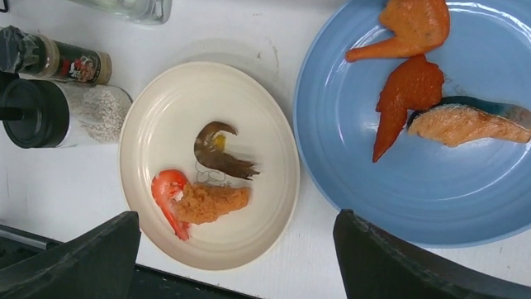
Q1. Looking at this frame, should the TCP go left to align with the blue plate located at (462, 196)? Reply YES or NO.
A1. NO

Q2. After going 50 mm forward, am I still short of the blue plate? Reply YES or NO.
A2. YES

